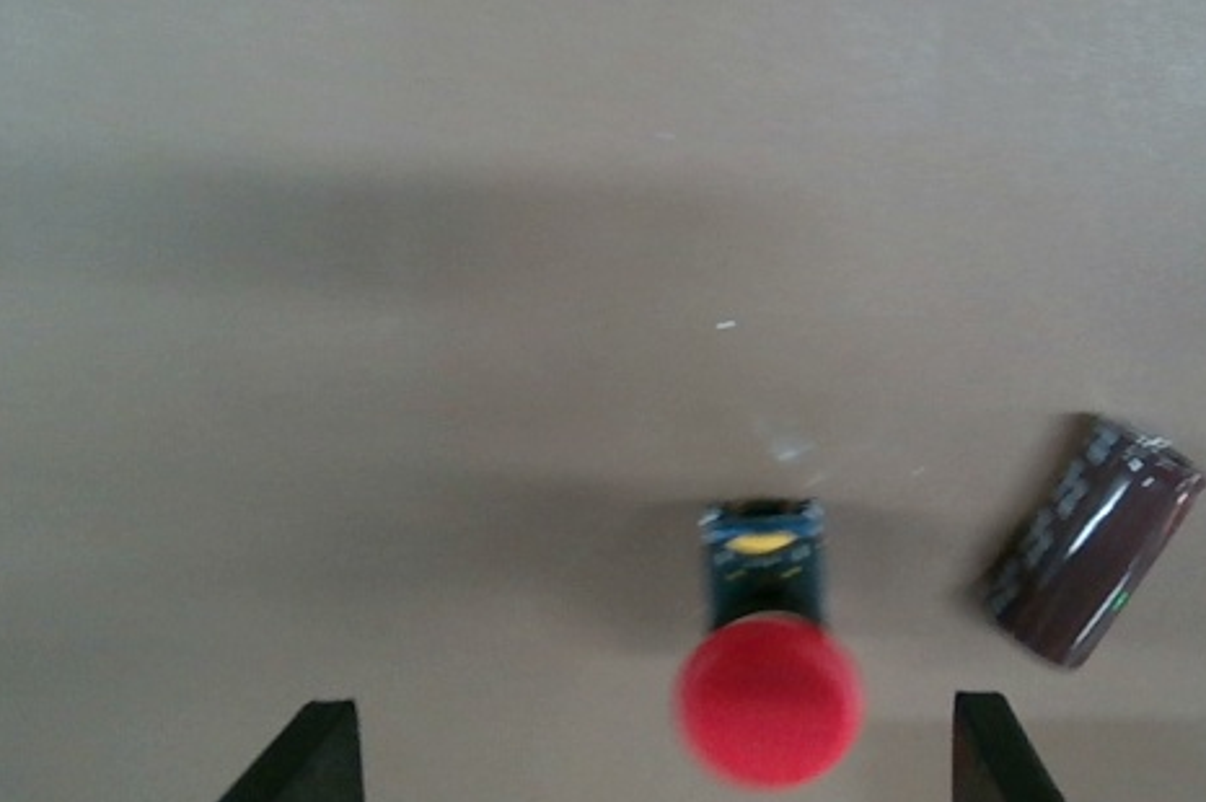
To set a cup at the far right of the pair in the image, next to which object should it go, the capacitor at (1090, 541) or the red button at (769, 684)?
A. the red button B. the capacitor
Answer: B.
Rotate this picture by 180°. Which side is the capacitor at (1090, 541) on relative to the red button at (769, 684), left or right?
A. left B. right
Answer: A.
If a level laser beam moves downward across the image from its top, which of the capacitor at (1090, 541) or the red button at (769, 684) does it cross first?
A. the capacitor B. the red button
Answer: A.
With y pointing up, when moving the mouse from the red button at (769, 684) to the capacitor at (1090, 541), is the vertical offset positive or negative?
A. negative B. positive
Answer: B.
